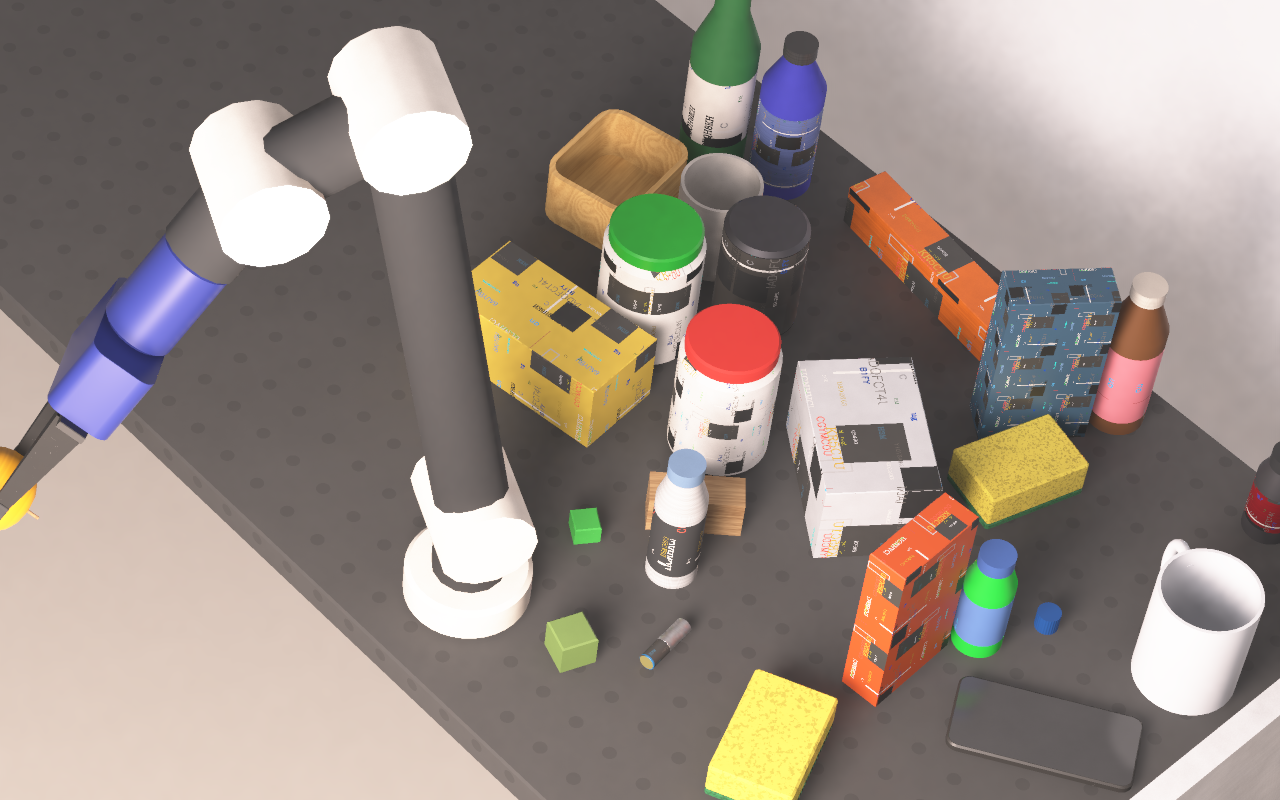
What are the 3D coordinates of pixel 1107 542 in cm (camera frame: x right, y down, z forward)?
(38.7, 11.8, 300.1)

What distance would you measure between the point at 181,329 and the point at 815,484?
0.62 metres

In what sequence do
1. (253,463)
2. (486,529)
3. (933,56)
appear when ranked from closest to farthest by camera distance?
(486,529), (253,463), (933,56)

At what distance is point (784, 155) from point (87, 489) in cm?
122.0

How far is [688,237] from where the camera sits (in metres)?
3.00

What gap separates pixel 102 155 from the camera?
3.19 m

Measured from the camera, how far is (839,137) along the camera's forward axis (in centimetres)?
371.3

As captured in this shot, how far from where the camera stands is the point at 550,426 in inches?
119.23

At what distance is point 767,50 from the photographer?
373.3 cm

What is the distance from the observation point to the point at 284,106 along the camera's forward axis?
3.25 meters

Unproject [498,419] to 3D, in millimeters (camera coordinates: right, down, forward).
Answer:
(-118, 16, 3028)

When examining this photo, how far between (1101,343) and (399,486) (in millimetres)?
589

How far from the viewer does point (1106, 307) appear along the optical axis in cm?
295.1

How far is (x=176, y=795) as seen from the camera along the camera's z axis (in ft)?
12.57

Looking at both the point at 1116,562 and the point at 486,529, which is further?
the point at 1116,562

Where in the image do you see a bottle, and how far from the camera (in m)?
(1133, 357), 3.007 m

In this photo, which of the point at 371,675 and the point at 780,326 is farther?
the point at 371,675

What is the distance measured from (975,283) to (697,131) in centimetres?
28.6
